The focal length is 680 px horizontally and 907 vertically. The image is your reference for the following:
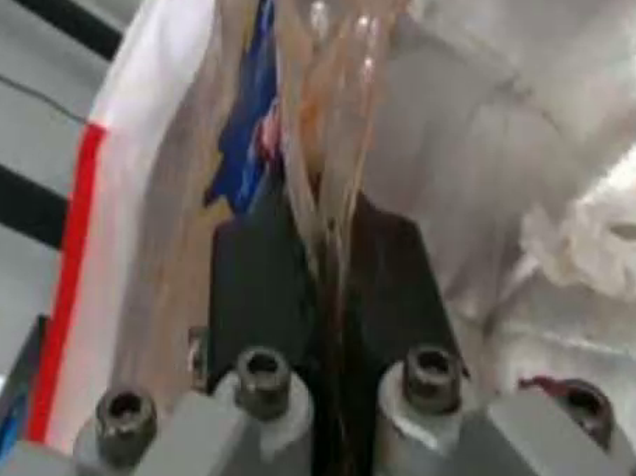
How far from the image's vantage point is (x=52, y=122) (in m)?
1.154

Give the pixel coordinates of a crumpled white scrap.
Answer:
[612, 234]

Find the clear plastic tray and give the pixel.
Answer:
(334, 51)

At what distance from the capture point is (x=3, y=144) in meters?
1.018

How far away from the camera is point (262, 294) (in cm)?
10.8

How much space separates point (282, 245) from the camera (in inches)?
4.51

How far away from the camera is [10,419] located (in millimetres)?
748

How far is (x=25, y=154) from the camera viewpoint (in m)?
1.045

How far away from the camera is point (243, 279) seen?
0.109 metres
